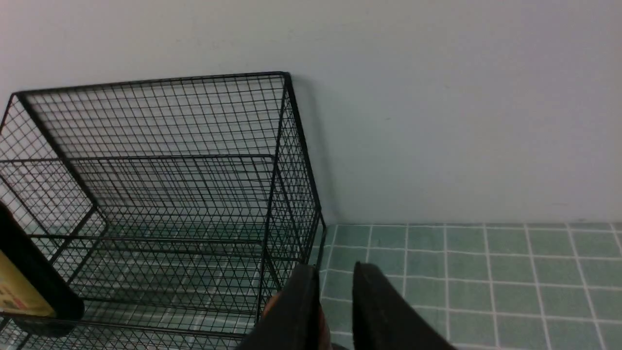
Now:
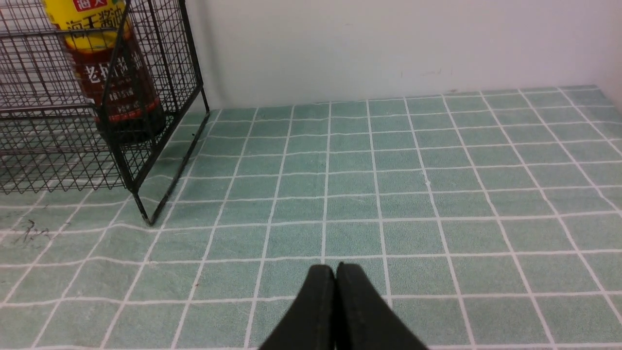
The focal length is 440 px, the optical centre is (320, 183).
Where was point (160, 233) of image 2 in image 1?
out of view
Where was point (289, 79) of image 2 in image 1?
[404, 207]
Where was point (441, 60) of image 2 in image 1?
[570, 198]
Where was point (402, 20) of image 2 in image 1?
[529, 166]
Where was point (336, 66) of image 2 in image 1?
[454, 199]
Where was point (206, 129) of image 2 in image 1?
[325, 255]
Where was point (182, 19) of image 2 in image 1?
[306, 169]
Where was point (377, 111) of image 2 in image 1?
[496, 246]
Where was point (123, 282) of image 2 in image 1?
out of view
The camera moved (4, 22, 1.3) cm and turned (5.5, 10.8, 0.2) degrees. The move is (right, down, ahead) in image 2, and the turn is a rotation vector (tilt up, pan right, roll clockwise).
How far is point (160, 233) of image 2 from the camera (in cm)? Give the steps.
Same point in image 1: out of view, so can't triangulate
Estimated depth ≈ 39.3 cm
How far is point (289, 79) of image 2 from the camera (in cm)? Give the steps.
Same point in image 1: (404, 207)
Lens distortion: small
Without the rotation = (404, 207) rotated by (-5.5, -10.8, -0.2) degrees = (321, 249)
Disparity in y = 249 - 79 = 170 px
Pixels from centre = 249 - 183 = 66 px
Depth = (focal length · move down - pixels from centre · move ahead) / disparity = (440 · 22 - 66 · 1.3) / 170 = (9680 - 85.8) / 170 = 9594.2 / 170 = 56.4 cm
